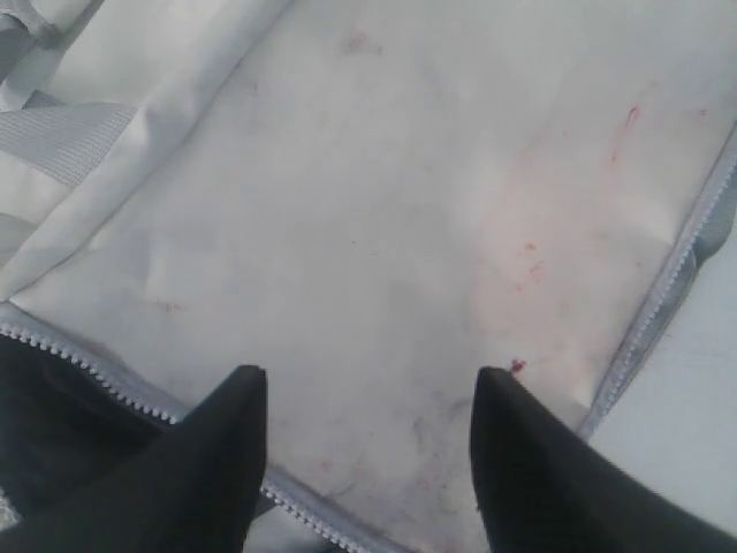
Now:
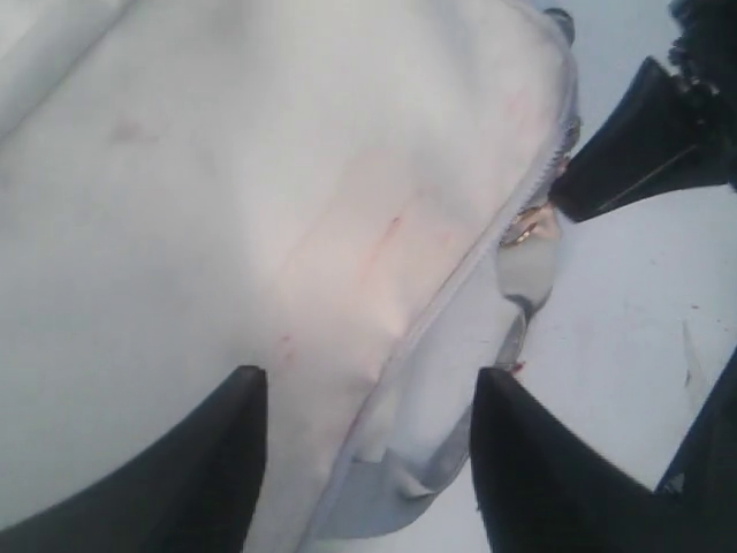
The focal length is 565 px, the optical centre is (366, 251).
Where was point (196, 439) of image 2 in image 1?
on the gripper
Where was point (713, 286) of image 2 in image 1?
out of view
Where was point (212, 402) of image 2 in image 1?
on the gripper
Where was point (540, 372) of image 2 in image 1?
[723, 383]
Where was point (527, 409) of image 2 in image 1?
on the gripper
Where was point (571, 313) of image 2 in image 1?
out of view
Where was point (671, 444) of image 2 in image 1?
out of view
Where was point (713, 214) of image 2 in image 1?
out of view
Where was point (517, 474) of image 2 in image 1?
on the gripper
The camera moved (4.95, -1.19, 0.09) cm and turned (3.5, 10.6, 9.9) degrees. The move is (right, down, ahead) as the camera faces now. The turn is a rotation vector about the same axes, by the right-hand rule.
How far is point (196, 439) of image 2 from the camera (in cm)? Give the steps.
In image 1: it moves with the camera, so can't triangulate
Estimated depth: about 8.5 cm
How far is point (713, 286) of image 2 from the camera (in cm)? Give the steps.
In image 1: out of view, so can't triangulate
Estimated depth: about 46.4 cm
